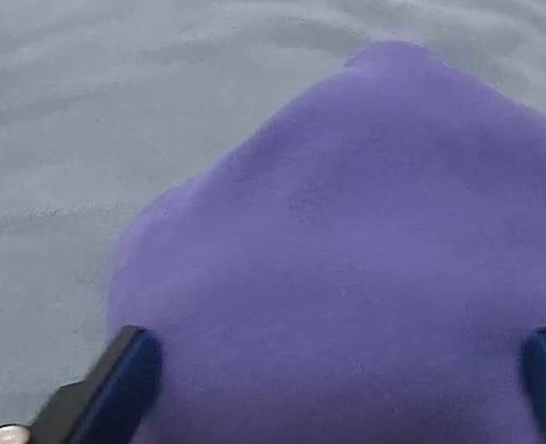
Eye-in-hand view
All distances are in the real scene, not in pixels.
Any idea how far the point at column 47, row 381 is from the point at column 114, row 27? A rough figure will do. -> 0.24 m
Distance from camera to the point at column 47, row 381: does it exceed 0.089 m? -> yep
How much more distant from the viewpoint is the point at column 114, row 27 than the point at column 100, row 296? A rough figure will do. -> 0.11 m
